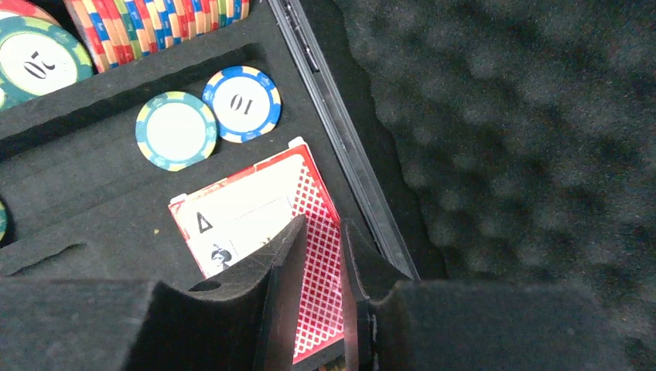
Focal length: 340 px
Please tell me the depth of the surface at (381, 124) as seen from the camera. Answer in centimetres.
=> Approx. 16.3 centimetres.
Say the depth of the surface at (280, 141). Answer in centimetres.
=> Approx. 15.8 centimetres.
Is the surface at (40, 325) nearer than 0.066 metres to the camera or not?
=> Yes.
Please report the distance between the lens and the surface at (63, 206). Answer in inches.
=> Approx. 6.4 inches.
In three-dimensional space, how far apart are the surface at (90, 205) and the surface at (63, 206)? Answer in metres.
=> Approx. 0.012 metres.
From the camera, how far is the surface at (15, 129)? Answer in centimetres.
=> Approx. 14.1 centimetres.
